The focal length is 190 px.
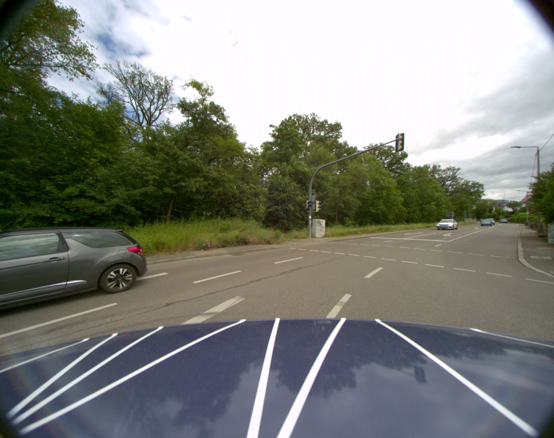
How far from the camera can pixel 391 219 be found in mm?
38250

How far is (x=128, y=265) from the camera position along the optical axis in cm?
434

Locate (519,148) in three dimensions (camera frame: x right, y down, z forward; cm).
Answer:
(2517, -760, 2031)

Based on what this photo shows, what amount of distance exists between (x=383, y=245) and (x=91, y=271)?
13.3 m

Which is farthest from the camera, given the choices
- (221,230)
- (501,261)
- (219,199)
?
(219,199)

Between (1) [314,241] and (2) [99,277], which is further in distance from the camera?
(1) [314,241]

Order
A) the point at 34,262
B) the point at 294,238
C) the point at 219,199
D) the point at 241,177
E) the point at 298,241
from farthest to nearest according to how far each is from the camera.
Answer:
the point at 241,177 > the point at 294,238 > the point at 219,199 > the point at 298,241 > the point at 34,262

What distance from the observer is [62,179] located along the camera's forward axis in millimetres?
9264

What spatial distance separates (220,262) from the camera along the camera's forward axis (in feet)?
26.3

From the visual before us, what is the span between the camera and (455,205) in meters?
61.3

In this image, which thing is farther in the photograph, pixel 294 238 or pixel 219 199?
pixel 294 238

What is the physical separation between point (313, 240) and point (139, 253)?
11.5 m

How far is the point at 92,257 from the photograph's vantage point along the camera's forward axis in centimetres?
394

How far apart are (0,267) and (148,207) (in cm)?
921

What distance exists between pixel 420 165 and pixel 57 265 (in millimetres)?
55484

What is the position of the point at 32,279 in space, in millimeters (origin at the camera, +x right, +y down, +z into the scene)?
(-4184, 998, 3319)

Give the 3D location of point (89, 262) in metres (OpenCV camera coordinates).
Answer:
(-3.74, 0.81, 3.85)

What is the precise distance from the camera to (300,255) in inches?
366

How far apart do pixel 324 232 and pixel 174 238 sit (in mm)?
11481

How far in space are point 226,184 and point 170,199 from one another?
366 centimetres

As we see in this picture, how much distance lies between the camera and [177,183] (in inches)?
492

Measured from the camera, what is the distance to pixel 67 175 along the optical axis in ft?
31.0

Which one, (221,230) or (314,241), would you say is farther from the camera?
(314,241)
